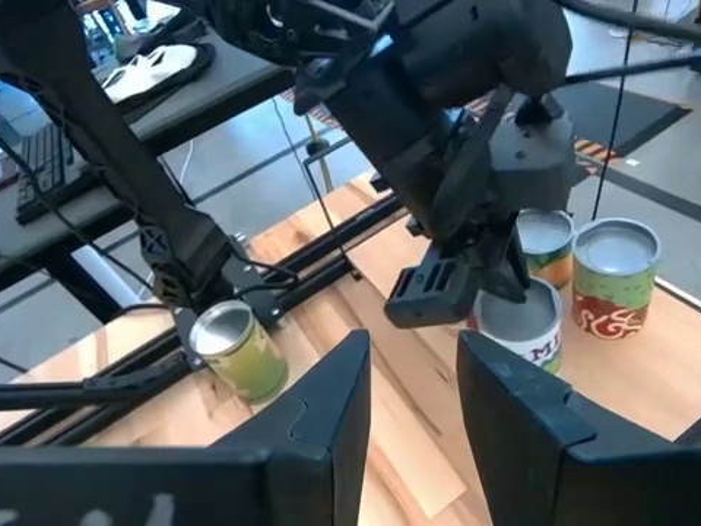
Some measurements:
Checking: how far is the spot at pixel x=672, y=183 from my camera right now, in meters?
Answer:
1.715
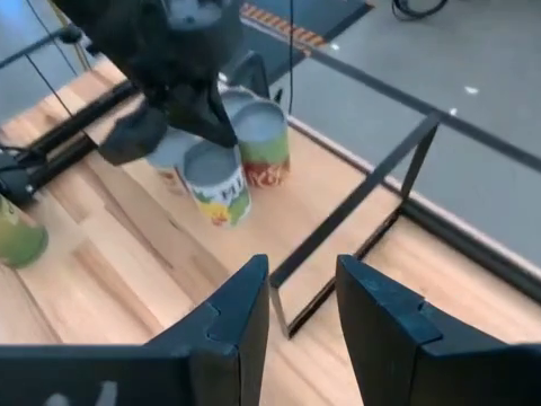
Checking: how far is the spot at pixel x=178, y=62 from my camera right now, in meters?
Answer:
0.280
